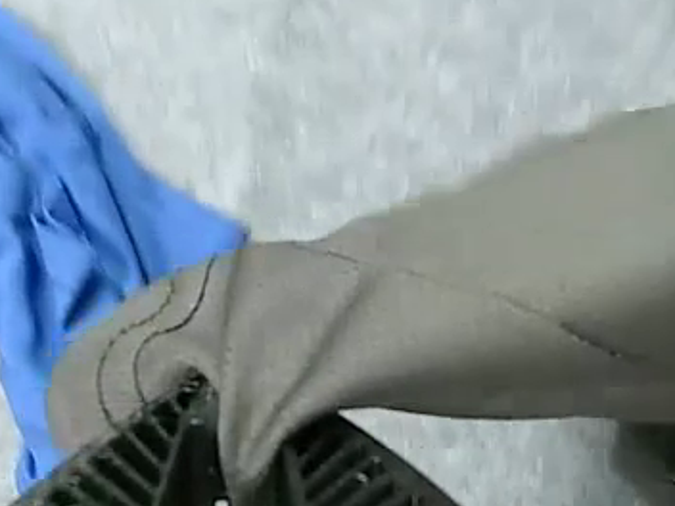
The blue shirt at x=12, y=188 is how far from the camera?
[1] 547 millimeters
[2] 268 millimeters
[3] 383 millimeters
[3] 383 millimeters
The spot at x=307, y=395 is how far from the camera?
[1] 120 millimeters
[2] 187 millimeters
[1] 120 millimeters
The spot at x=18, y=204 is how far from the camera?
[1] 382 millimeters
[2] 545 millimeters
[1] 382 millimeters
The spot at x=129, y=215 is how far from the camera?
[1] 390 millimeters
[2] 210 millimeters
[1] 390 millimeters
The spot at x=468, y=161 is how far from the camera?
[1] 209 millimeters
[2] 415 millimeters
[2] 415 millimeters
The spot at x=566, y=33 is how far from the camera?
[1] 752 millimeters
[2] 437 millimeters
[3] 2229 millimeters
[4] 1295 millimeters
[2] 437 millimeters
